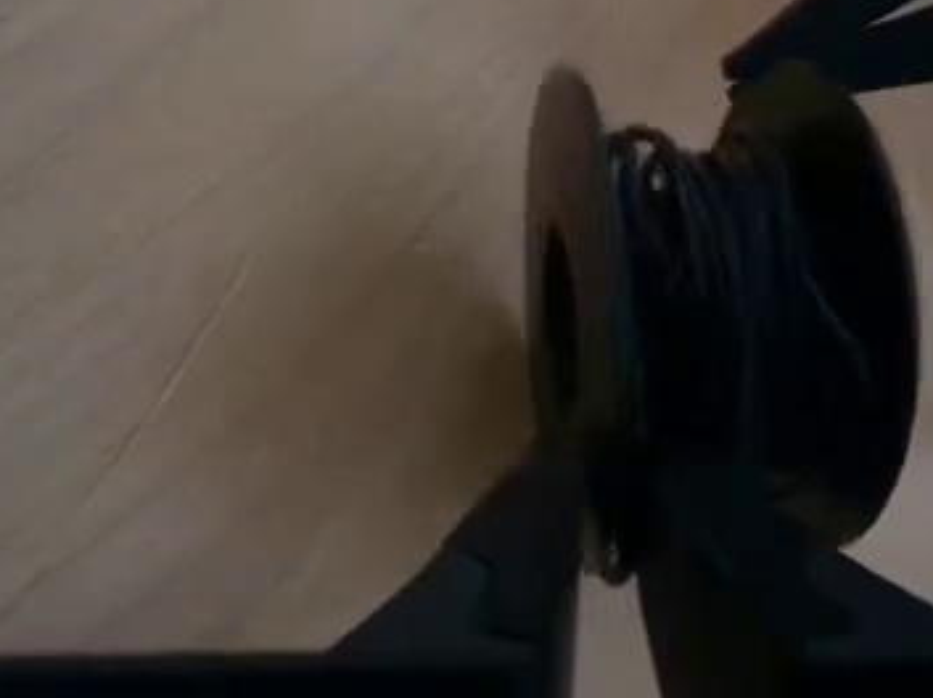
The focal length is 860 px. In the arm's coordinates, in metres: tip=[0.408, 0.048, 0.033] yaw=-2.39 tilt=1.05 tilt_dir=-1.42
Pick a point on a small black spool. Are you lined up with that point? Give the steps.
Small black spool: at (833, 450)
Spot straight below the gripper: (606, 462)
Offset right in the image ≈ 0.016 m
Offset up in the image ≈ 0.000 m
Image right, in the arm's axes = (cos(yaw), sin(yaw)) = (cos(-2.39), sin(-2.39)) = (-0.731, -0.683)
Image up, in the arm's axes = (-sin(yaw), cos(yaw)) = (0.683, -0.731)
Move = offset right * image right + offset up * image up = 0.016 * (-0.731, -0.683) + 0.000 * (0.683, -0.731) = (-0.012, -0.011) m
Goal = tip + move = (0.408, 0.048) + (-0.012, -0.011) = (0.396, 0.037) m
Length of the move = sqrt((-0.012)^2 + (-0.011)^2) = 0.016 m
Lined up (within 0.02 m)? 0.016 < 0.02, so yes
